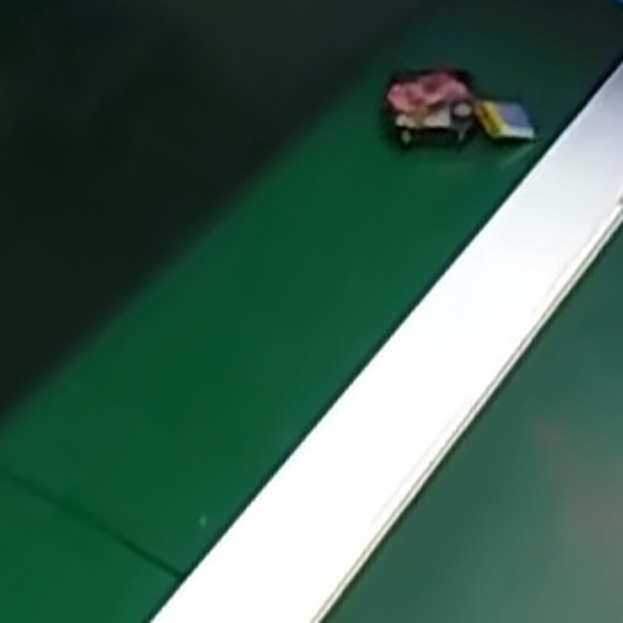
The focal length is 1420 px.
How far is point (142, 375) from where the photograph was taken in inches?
19.24

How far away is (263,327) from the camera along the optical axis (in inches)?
20.12

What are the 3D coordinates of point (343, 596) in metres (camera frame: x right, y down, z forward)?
(0.009, 0.082, 0.416)

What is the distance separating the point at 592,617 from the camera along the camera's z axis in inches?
16.58

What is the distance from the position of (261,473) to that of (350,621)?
0.241ft

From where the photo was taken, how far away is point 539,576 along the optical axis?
1.396 feet

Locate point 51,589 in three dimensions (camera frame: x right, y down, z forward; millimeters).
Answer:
(-81, 87, 441)

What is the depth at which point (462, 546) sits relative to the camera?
0.426m

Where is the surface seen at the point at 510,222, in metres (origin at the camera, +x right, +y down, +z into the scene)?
(0.088, -0.040, 0.649)

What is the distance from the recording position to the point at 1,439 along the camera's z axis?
1.562ft

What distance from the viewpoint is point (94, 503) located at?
0.457m

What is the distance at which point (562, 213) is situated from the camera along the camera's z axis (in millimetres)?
634

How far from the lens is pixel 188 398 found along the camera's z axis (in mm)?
488
